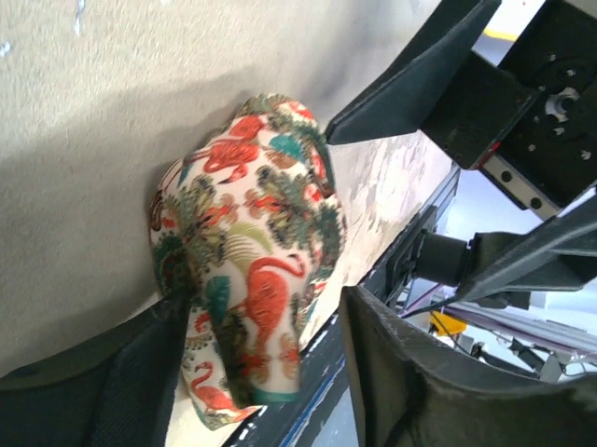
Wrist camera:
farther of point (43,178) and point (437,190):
point (437,190)
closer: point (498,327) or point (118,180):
point (118,180)
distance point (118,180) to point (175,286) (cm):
4
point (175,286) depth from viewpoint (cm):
14
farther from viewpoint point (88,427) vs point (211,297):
point (211,297)
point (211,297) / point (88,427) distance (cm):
5
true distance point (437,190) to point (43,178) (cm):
61
